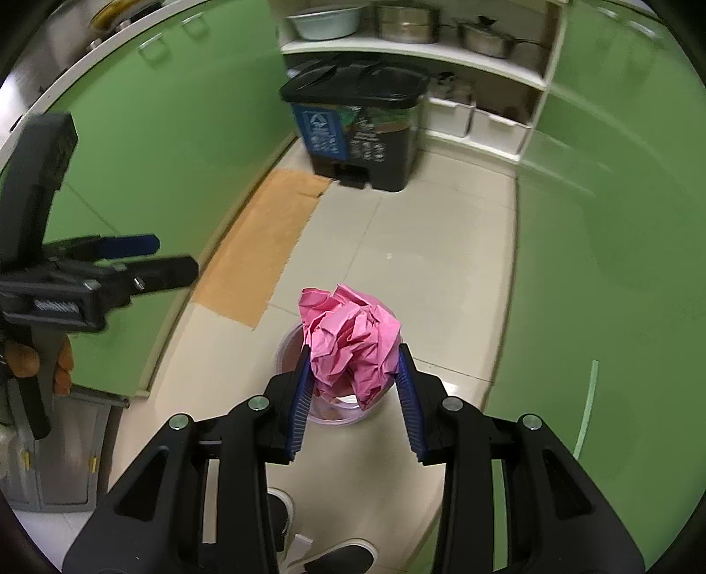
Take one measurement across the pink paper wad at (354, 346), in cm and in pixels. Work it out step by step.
Real span ≈ 3.8 cm
Edge pixels: (311, 351), (399, 342)
Apparent span = √((399 − 311)² + (351 − 342)²) = 88 px
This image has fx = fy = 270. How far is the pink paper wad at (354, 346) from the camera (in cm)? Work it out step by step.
Depth = focal length × real span / apparent span = 270 × 3.8 / 88 = 11.7 cm
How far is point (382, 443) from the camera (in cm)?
57.1
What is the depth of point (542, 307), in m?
0.431
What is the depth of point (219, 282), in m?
0.802
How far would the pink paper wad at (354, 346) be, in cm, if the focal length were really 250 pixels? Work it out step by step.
Depth = focal length × real span / apparent span = 250 × 3.8 / 88 = 10.8 cm
